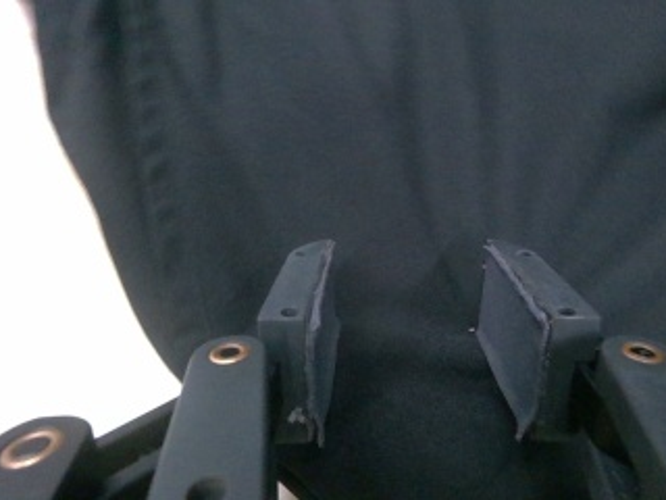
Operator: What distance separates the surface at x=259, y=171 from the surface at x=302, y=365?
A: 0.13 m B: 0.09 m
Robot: B
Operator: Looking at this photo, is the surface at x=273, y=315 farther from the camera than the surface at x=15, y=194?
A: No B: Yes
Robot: A
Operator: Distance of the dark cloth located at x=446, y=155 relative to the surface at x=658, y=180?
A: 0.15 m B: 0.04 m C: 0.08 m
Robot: C
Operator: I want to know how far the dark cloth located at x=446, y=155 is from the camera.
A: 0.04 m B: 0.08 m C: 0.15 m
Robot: C
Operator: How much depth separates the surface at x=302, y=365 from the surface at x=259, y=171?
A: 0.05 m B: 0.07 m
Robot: B
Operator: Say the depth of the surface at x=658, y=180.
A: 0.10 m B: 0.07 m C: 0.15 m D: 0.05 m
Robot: C
